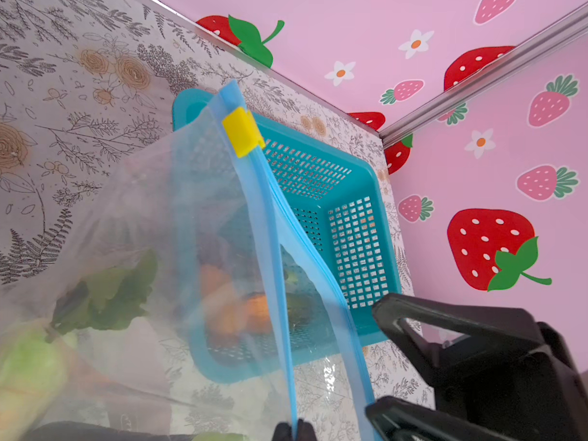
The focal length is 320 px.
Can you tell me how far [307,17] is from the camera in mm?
569

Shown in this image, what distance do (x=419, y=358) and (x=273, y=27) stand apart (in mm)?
557

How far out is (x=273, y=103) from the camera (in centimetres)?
59.1

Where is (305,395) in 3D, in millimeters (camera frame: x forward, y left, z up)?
(439, -15, -233)

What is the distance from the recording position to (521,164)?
2.261ft

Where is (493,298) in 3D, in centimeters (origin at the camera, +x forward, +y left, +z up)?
(68.8, -43.3, -16.1)

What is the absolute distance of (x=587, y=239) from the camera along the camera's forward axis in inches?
23.43

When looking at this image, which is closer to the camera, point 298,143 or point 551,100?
point 298,143

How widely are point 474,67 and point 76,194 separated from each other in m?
0.797

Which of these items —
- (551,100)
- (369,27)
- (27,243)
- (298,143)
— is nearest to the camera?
(27,243)

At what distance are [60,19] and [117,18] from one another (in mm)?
67

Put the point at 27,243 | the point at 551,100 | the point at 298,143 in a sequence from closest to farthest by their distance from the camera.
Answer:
1. the point at 27,243
2. the point at 298,143
3. the point at 551,100

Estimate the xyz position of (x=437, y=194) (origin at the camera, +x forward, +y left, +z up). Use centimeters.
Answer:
(80.8, -35.5, 5.5)

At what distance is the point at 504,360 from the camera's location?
160mm

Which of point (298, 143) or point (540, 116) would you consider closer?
point (298, 143)

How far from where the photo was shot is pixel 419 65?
0.713 metres

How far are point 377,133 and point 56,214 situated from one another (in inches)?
29.36

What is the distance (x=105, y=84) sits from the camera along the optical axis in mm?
385

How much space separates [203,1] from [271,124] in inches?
10.01

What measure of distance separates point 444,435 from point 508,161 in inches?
29.44

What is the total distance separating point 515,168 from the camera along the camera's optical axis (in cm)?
69.7

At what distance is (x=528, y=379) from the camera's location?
0.487 feet

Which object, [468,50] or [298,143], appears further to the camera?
[468,50]
